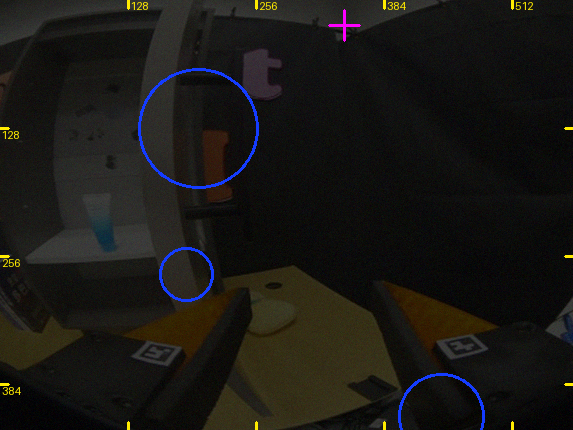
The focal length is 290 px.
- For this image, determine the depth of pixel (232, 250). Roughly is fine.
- 118 cm
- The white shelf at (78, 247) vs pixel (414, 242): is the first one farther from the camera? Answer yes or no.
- No
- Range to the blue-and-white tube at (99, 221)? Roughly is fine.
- 45 cm
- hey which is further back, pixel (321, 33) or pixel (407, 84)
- Pixel (321, 33)
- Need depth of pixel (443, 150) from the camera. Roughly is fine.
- 87 cm
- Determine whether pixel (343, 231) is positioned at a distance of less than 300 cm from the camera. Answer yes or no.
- Yes
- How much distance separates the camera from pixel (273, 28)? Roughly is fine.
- 110 cm
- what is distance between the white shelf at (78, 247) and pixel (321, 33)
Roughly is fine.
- 146 cm
